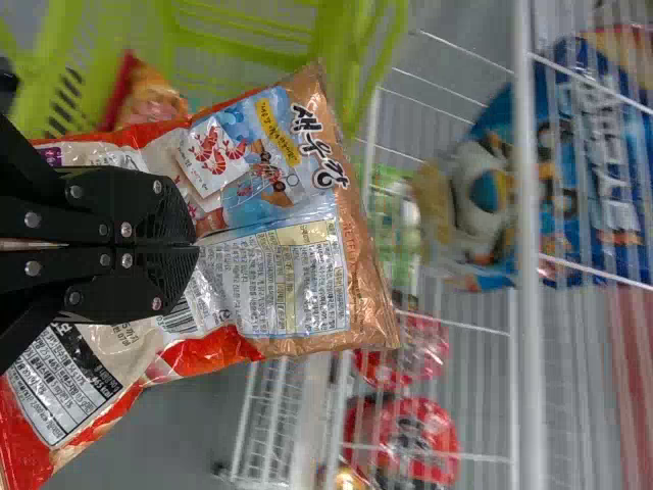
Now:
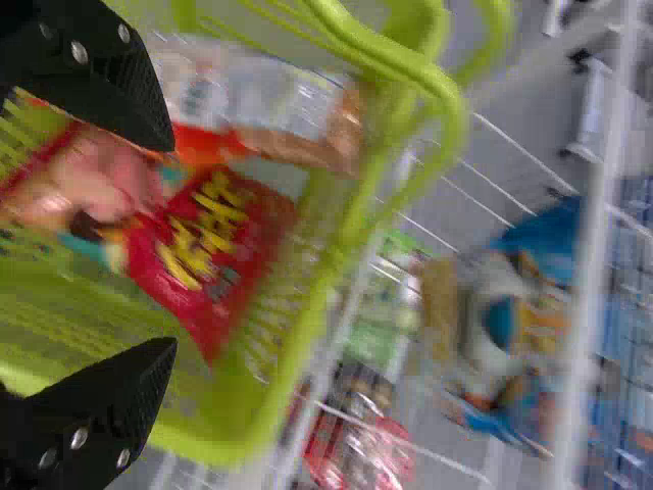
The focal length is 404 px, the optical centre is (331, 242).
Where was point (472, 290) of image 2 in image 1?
[457, 176]
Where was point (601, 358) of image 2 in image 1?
[564, 190]
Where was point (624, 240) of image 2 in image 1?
[561, 93]
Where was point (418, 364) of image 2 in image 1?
[430, 253]
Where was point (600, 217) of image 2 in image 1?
[522, 61]
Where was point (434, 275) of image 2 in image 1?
[423, 177]
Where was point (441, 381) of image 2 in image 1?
[450, 257]
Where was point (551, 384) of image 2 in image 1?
hidden
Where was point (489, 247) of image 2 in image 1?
[462, 140]
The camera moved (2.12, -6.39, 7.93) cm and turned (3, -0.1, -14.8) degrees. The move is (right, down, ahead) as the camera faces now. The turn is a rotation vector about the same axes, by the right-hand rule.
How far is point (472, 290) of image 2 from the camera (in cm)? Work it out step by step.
In image 1: (457, 176)
Lens distortion: small
Without the rotation = (457, 176) rotated by (-3, 0.1, 14.8) degrees = (467, 231)
Disparity in y = 231 - 290 = -59 px
Pixels from centre = 231 - 242 = -11 px
Depth = (focal length * move down - pixels from centre * move ahead) / disparity = (404 * (-6.39) - (-11) * 7.93) / (-59) = (-2581.56 - (-87.23)) / (-59) = -2494.33 / (-59) = 42.3 cm
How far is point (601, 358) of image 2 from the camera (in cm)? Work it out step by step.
In image 1: (564, 190)
Lens distortion: small
Without the rotation = (564, 190) rotated by (-3, 0.1, 14.8) degrees = (567, 272)
Disparity in y = 272 - 358 = -86 px
Pixels from centre = 272 - 242 = 30 px
Depth = (focal length * move down - pixels from centre * move ahead) / disparity = (404 * (-6.39) - 30 * 7.93) / (-86) = (-2581.56 - 237.9) / (-86) = -2819.46 / (-86) = 32.8 cm
